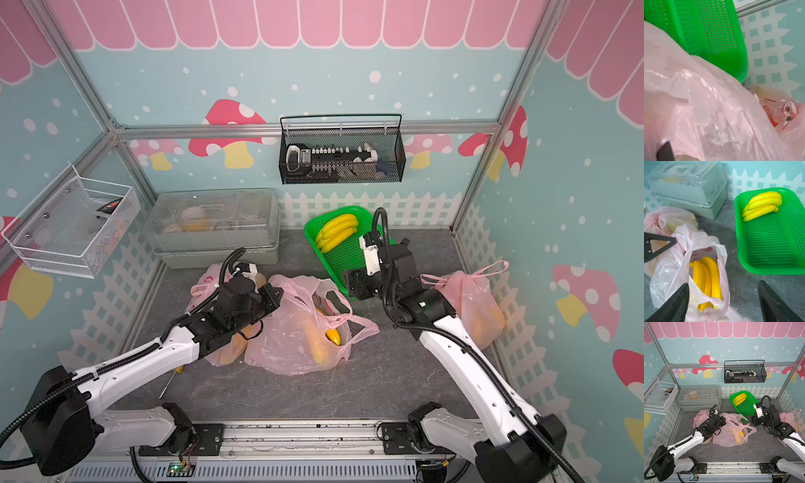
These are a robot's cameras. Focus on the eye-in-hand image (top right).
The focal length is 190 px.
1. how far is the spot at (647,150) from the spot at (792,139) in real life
Looks like 50.5cm.
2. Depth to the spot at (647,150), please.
7.9cm, roughly.
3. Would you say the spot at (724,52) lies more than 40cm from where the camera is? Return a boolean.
True
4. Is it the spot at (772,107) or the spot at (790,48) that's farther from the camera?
The spot at (790,48) is the more distant one.
